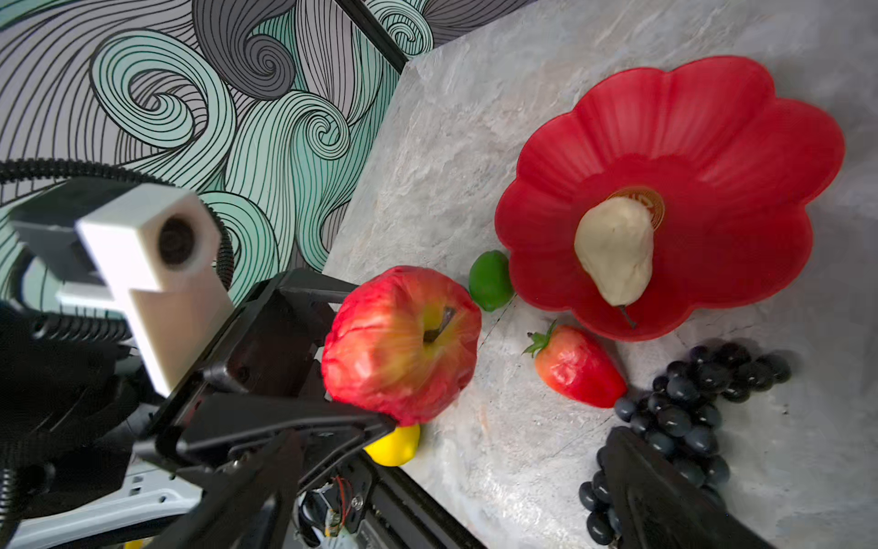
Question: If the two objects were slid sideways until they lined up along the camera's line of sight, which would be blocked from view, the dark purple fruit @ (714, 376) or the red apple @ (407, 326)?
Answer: The dark purple fruit.

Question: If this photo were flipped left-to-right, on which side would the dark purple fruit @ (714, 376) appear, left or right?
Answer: Left.

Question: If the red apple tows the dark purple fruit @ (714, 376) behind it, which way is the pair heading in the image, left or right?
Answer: Left.

